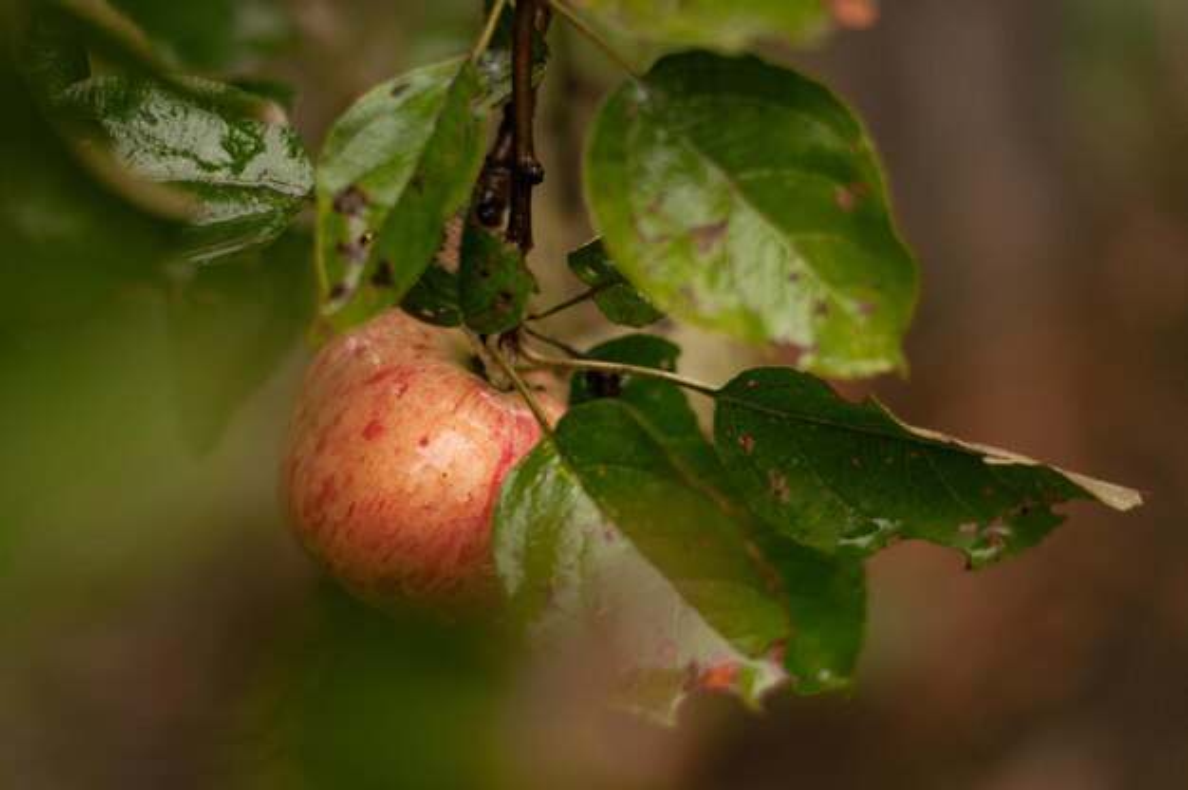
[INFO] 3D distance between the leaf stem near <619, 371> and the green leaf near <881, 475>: 2.6 inches
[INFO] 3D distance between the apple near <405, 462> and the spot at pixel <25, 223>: 7.1 inches
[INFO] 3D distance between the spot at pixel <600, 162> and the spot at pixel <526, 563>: 3.2 inches
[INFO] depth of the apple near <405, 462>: 16.6 inches
